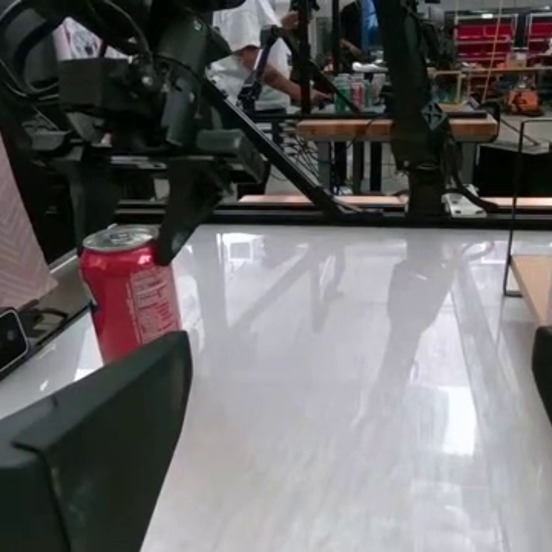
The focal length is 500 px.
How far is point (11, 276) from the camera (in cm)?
244.5
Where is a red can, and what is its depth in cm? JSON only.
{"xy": [129, 289], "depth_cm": 35.0}
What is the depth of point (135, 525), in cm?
8.3
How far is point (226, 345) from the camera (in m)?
0.458
